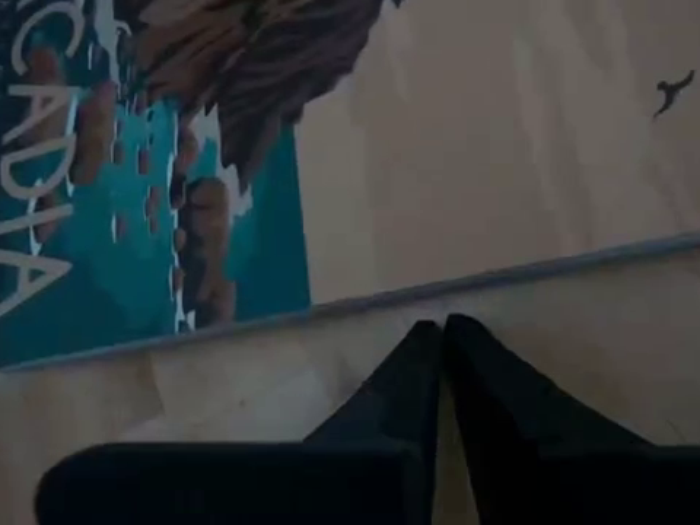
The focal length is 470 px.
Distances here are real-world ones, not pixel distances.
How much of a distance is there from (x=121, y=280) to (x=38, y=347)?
30mm

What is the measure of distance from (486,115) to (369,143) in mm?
29

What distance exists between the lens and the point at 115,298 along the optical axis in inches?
5.11

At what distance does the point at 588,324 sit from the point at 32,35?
18.9 centimetres

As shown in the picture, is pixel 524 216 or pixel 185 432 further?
pixel 185 432

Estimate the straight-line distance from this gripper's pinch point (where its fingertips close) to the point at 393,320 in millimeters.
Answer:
14

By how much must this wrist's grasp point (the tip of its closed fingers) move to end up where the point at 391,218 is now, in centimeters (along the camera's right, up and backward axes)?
(-1.3, 3.0, -0.3)

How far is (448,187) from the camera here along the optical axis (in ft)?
0.353

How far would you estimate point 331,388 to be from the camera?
0.112 m

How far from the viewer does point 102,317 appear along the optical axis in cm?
13.0

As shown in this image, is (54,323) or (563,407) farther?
(54,323)

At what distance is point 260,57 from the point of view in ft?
0.434

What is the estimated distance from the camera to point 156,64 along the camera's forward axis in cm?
14.4

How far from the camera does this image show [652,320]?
9.2 centimetres

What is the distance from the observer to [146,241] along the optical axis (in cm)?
13.1

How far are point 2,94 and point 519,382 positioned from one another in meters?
0.180

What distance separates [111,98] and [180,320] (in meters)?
0.073

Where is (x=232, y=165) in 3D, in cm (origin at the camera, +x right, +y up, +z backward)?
(-3.0, 2.5, -12.7)

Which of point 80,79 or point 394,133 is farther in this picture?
point 80,79

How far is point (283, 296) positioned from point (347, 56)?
2.51 inches

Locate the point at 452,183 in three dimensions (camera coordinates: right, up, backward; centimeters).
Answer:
(2.4, 1.8, -10.8)

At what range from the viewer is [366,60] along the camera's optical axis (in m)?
0.120

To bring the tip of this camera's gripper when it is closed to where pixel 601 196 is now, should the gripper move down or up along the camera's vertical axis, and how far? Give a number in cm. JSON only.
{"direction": "up", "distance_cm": 3.4}

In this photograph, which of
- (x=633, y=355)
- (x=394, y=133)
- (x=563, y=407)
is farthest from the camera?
(x=394, y=133)

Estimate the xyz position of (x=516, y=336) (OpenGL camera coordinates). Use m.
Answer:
(0.037, -0.016, -0.100)

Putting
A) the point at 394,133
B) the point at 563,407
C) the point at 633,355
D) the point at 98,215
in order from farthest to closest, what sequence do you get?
the point at 98,215 → the point at 394,133 → the point at 633,355 → the point at 563,407

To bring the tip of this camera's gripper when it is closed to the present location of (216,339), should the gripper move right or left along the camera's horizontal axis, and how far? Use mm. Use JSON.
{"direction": "left", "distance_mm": 56}
